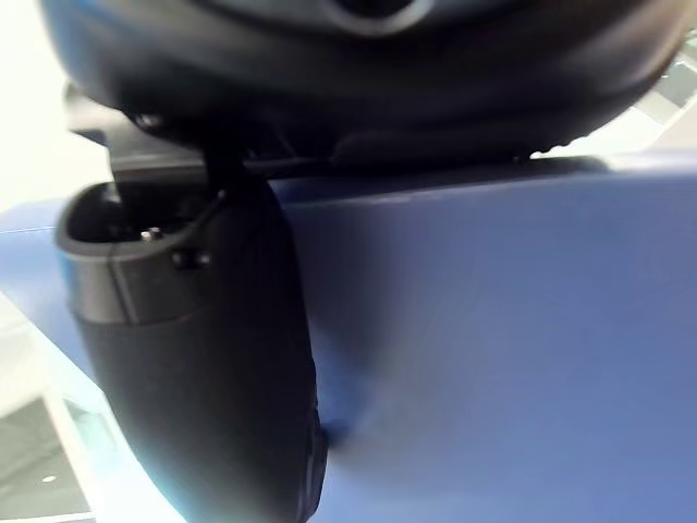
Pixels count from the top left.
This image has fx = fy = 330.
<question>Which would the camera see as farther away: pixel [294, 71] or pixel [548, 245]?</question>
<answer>Pixel [548, 245] lies farther out.</answer>
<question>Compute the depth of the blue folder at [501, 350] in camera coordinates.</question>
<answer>The depth is 0.076 metres.</answer>
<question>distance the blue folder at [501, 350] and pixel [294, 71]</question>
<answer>~0.070 metres</answer>
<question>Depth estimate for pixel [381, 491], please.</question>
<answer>Close to 0.104 metres.</answer>
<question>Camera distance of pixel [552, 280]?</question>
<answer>It's about 0.068 metres away.</answer>
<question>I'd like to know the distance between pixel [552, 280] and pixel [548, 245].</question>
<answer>I'd say 0.008 metres.</answer>
